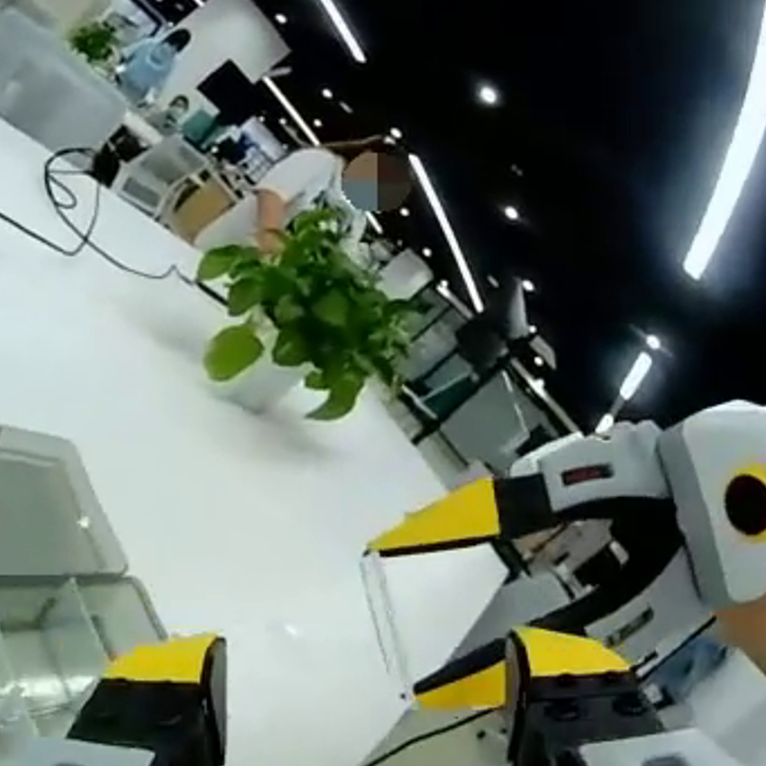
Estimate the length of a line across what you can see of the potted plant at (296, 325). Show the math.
Real span ≈ 27.2 cm
Edges: (205, 362), (381, 292)
Span in pixels = √((381 − 205)² + (362 − 292)²) = 189 px
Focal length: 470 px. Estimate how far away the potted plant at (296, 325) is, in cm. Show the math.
Depth = focal length × real span ÷ span in pixels = 470 × 27.2 ÷ 189 = 67.6 cm
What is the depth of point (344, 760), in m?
0.330
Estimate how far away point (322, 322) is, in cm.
65.0
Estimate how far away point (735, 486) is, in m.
0.130
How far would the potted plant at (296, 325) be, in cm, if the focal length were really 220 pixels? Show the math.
Depth = focal length × real span ÷ span in pixels = 220 × 27.2 ÷ 189 = 31.7 cm
